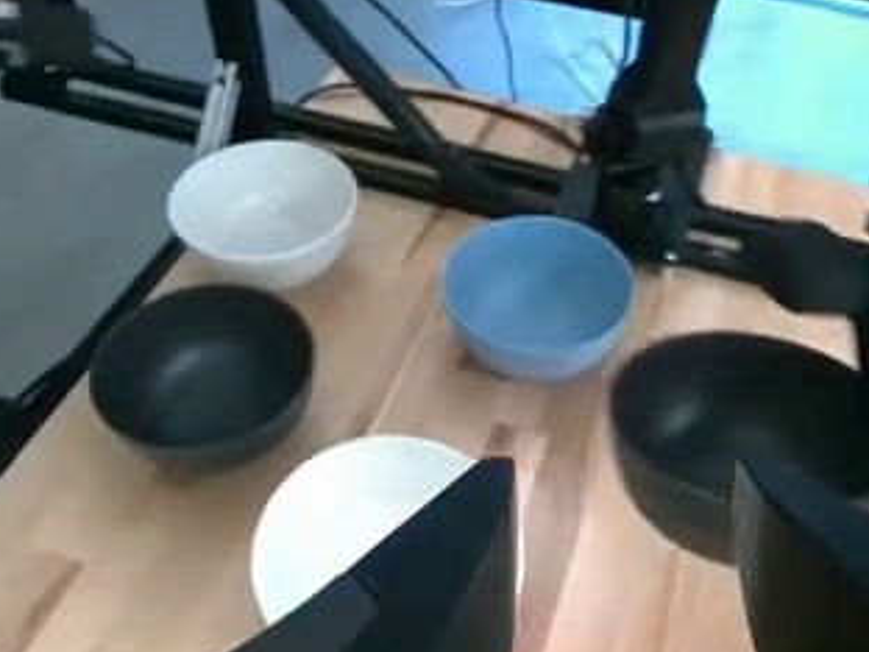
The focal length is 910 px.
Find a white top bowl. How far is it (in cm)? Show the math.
Position in the image: (265, 199)
Edges: (168, 214), (355, 214)
Apparent size = 355 − 168 = 187 px
True size ≈ 14.9 cm
Distance = focal length × true size / apparent size = 910 × 14.9 / 187 = 72.5 cm
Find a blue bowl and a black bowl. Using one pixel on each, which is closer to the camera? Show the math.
Blue bowl: at (538, 280), depth ≈ 77.4 cm
Black bowl: at (204, 360), depth ≈ 68.1 cm
Comparison: 68.1 < 77.4
Answer: black bowl
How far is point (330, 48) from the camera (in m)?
0.78
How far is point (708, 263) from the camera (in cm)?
84.1
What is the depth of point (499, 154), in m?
0.94
